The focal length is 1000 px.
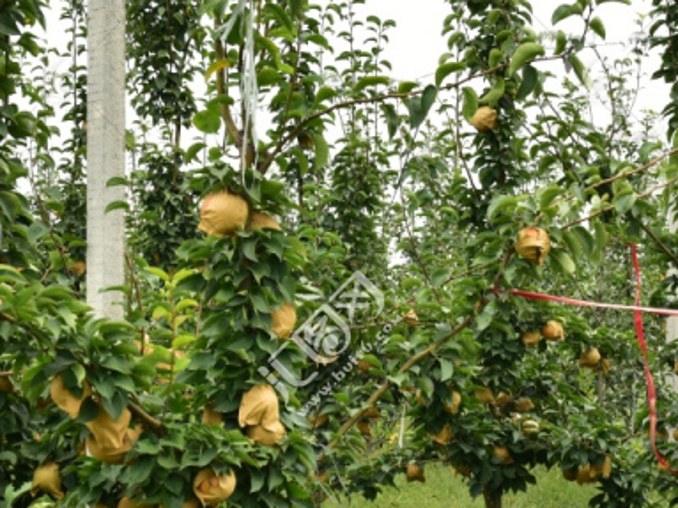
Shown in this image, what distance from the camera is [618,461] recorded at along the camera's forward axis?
521 centimetres

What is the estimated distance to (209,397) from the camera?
2.82 m

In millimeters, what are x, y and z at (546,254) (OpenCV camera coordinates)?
(618, 4, 3016)

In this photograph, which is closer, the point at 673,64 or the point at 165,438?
the point at 165,438

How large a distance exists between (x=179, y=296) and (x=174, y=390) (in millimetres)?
402

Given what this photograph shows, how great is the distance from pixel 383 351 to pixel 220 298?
1.40 metres

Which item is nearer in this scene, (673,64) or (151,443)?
(151,443)

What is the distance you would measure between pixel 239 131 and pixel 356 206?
14.8 feet

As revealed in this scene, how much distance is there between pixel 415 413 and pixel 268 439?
2.80 meters

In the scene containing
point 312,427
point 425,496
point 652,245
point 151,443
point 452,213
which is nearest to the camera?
point 151,443

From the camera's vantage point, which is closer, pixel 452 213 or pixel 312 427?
pixel 312 427

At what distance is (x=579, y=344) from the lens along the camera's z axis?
18.3ft

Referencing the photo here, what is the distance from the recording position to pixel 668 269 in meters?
5.57

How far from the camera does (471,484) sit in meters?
5.69

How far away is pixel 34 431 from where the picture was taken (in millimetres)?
3344

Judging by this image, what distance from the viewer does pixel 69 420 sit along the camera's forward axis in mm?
2830

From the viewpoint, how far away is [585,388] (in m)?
6.47

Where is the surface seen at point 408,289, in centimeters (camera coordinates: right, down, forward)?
(37, 20, 545)

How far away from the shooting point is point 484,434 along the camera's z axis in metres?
5.38

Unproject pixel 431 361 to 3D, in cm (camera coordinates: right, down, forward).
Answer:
(35, 42, 383)

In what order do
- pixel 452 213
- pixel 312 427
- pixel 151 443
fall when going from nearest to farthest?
pixel 151 443 < pixel 312 427 < pixel 452 213

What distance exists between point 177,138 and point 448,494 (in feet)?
13.0

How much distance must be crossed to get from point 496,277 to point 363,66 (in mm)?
3899
